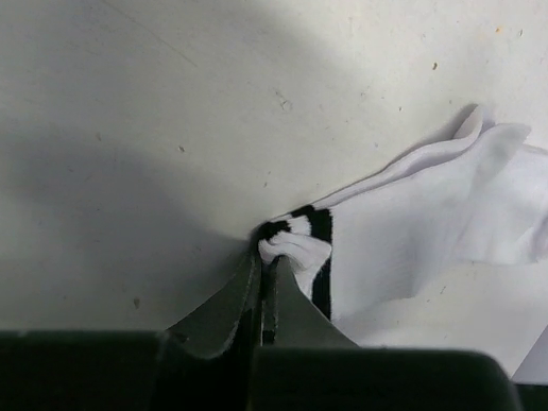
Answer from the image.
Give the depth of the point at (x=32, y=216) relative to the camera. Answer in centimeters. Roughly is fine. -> 10 cm or so.
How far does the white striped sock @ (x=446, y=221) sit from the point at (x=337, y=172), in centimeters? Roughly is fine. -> Looks like 10 cm.
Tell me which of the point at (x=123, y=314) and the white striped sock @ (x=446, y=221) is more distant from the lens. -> My answer is the white striped sock @ (x=446, y=221).
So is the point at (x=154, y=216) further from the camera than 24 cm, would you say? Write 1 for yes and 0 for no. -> 0
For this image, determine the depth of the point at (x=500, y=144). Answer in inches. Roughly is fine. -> 8 in from the camera.
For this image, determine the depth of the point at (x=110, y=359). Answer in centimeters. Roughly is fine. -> Approximately 3 cm.
